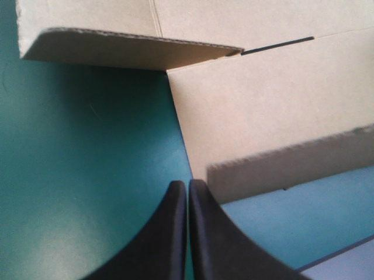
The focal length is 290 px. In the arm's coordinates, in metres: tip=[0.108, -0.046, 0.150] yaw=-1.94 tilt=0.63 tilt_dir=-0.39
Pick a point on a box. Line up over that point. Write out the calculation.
Box: pixel (262, 111)
Spot straight below the gripper: (185, 202)
Gap right in the image ≈ 0.059 m
Gap up in the image ≈ 0.065 m
Image right, in the arm's axes = (cos(yaw), sin(yaw)) = (cos(-1.94), sin(-1.94)) = (-0.361, -0.933)
Image up, in the arm's axes = (-sin(yaw), cos(yaw)) = (0.933, -0.361)
Move = gap right * image right + gap up * image up = 0.059 * (-0.361, -0.933) + 0.065 * (0.933, -0.361) = (0.039, -0.079) m
Goal = tip + move = (0.108, -0.046) + (0.039, -0.079) = (0.147, -0.125) m
Length of the move = sqrt(0.039^2 + (-0.079)^2) = 0.088 m
Lined up before moving (within 0.02 m)? 0.088 >= 0.02, so no
